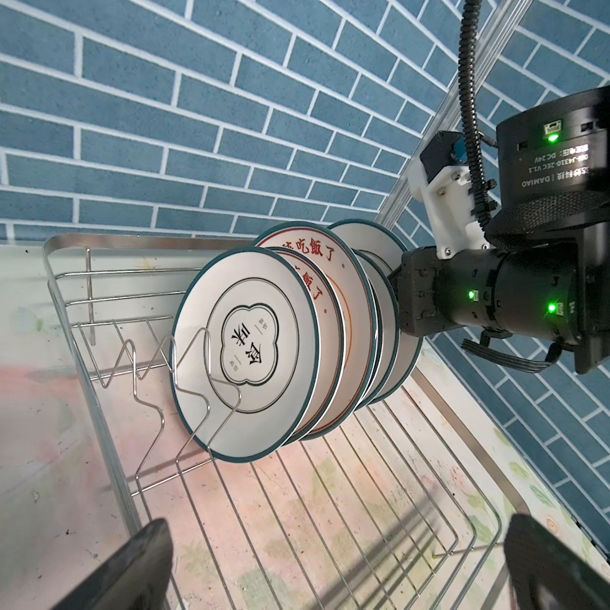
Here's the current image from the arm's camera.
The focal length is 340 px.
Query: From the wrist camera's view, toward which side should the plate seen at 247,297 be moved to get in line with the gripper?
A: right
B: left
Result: A
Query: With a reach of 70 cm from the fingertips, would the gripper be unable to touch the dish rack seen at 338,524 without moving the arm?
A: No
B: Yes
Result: A
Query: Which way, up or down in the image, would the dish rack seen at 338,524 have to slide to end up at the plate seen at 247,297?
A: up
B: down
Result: A
